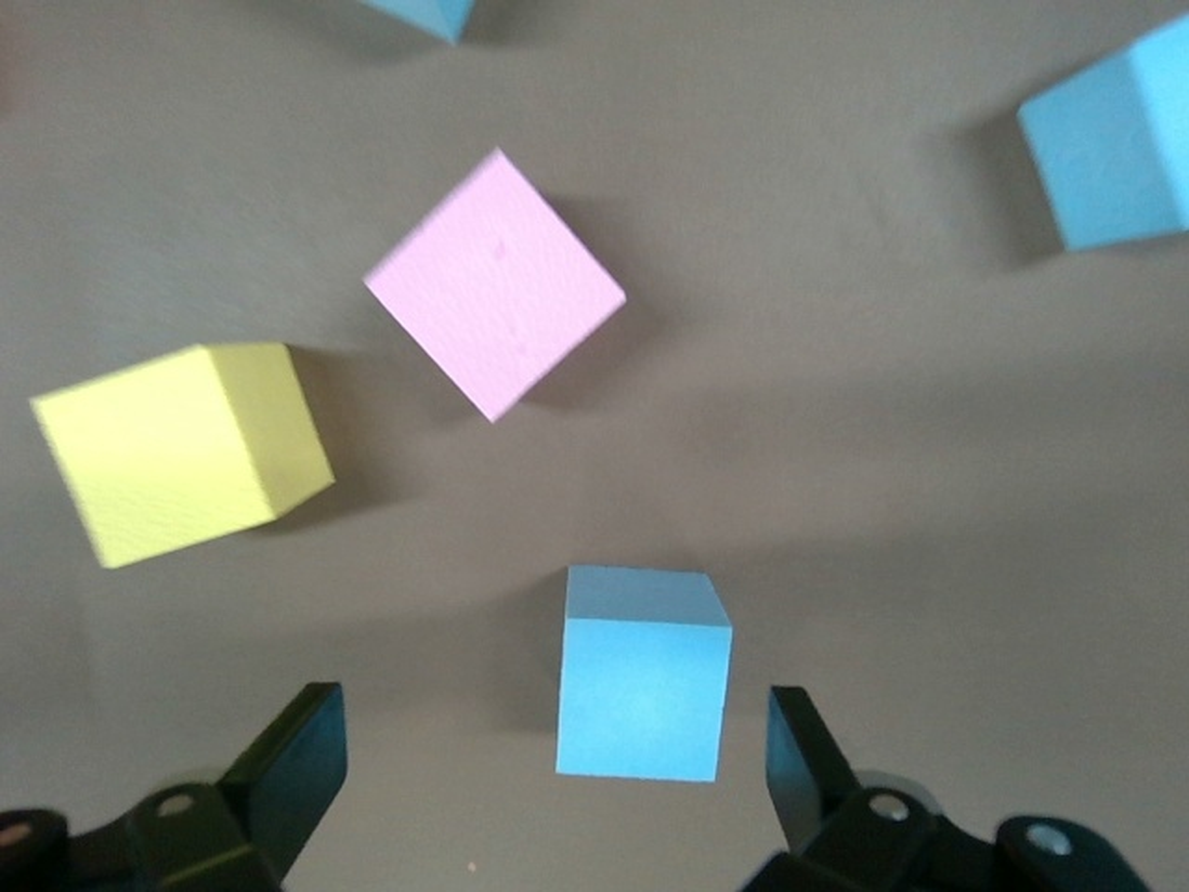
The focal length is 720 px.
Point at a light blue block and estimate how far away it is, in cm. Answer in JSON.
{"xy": [645, 645], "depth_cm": 25.4}
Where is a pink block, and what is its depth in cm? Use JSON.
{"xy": [493, 287], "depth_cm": 22.9}
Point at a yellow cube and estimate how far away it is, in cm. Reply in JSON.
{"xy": [188, 446], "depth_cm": 23.4}
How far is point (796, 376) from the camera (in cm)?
29.6
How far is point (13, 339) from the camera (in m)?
0.288
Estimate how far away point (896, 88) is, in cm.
27.7
